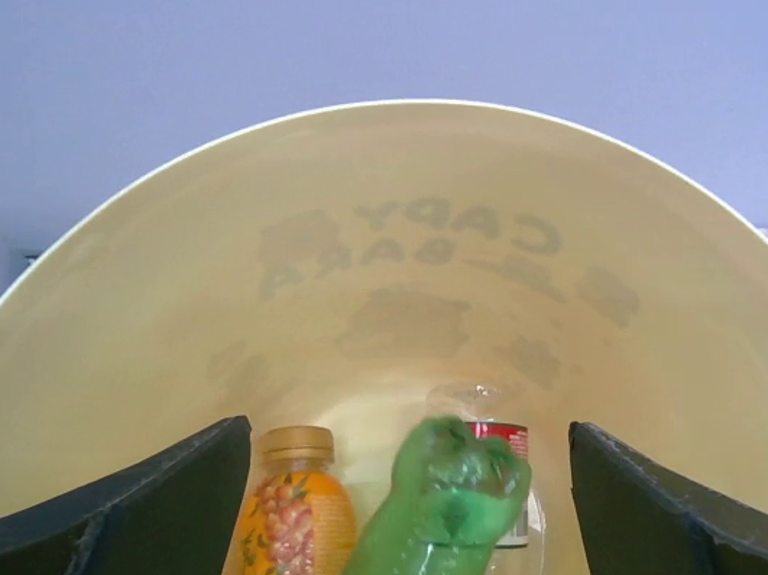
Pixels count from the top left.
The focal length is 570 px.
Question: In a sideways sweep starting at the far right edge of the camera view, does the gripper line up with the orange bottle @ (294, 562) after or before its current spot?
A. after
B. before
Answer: A

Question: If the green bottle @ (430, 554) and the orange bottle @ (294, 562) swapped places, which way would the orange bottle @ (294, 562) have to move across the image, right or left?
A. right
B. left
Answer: A

